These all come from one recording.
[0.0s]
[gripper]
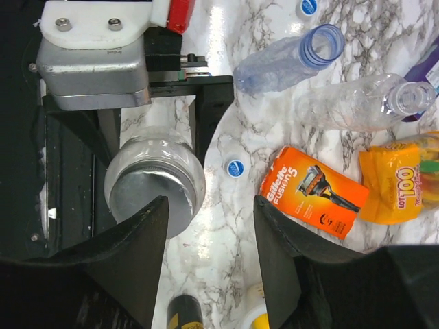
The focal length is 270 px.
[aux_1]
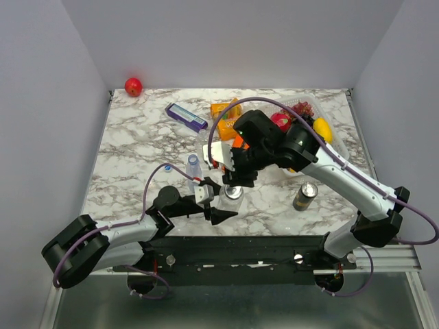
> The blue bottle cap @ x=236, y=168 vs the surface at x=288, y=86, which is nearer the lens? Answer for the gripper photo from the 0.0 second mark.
surface at x=288, y=86
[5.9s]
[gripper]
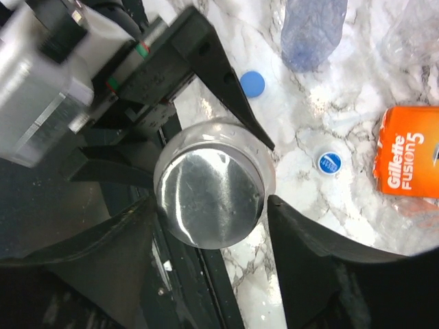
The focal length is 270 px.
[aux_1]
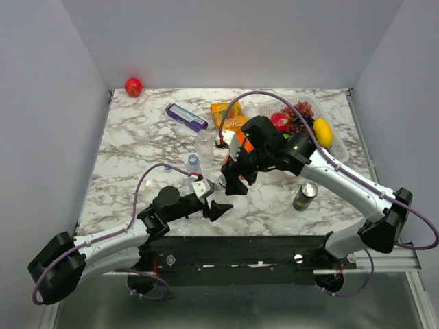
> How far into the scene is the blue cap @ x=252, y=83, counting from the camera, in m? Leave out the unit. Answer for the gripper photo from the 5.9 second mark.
0.348
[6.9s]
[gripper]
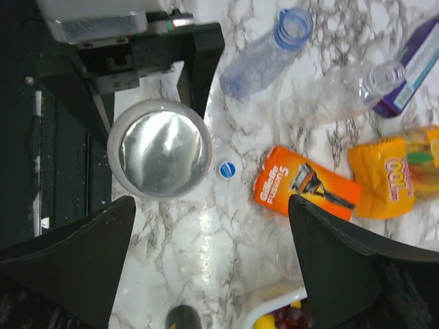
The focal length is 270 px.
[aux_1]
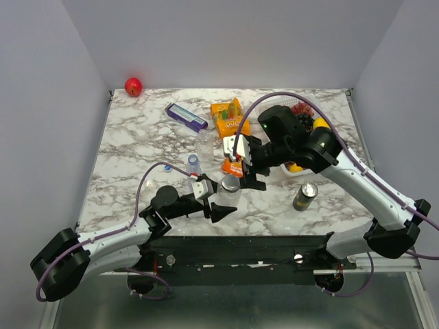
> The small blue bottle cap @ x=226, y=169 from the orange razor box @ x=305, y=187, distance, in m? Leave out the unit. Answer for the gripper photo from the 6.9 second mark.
0.137
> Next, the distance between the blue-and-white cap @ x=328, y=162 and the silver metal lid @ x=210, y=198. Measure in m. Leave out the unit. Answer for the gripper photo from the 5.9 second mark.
0.241
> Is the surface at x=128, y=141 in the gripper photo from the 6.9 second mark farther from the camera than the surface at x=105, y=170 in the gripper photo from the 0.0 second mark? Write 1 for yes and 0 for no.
0
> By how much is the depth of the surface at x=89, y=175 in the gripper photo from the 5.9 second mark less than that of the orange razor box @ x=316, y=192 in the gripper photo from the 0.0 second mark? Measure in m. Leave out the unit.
0.286
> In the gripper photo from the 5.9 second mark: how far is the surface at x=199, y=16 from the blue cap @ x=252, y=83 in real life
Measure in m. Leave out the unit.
0.227
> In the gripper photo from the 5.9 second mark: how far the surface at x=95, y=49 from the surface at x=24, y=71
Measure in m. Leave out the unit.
0.043
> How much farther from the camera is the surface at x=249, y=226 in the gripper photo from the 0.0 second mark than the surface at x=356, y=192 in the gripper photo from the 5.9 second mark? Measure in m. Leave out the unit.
0.120
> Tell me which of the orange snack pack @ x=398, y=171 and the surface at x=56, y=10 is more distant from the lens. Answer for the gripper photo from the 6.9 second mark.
orange snack pack @ x=398, y=171
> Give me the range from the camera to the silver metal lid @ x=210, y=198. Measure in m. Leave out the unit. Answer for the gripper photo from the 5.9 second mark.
0.128
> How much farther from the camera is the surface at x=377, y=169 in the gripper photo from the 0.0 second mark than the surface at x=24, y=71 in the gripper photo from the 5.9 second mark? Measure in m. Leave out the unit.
0.353
